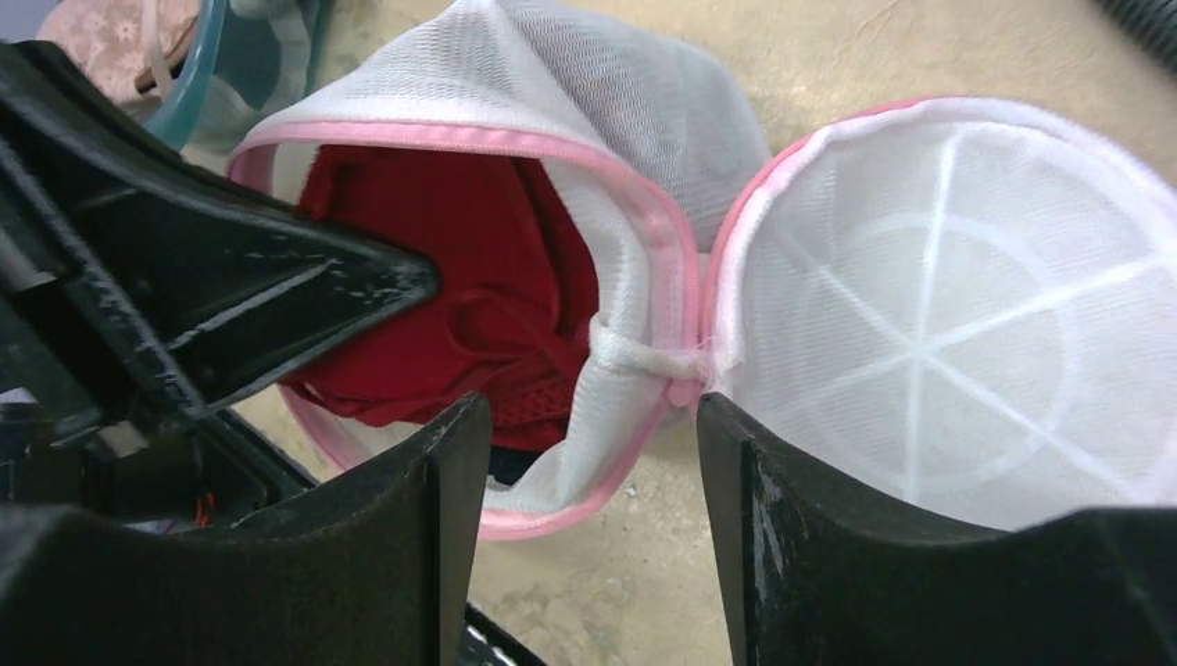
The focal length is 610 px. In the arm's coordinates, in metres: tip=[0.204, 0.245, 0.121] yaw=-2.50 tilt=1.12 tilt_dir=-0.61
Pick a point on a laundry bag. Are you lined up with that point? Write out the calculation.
Laundry bag: at (925, 308)
Where the gripper would land if lowered straight down: (593, 404)
Gap right in the image ~ 0.066 m
Gap up in the image ~ 0.033 m
Image right, in the arm's axes = (cos(yaw), sin(yaw)) = (cos(-2.50), sin(-2.50)) = (-0.801, -0.598)
Image up, in the arm's axes = (-sin(yaw), cos(yaw)) = (0.598, -0.801)
Move = gap right * image right + gap up * image up = 0.066 * (-0.801, -0.598) + 0.033 * (0.598, -0.801) = (-0.033, -0.066) m
Goal = tip + move = (0.204, 0.245) + (-0.033, -0.066) = (0.171, 0.179) m
Distance to move = sqrt((-0.033)**2 + (-0.066)**2) = 0.074 m
Lined up (within 0.02 m)? 0.074 >= 0.02, so no
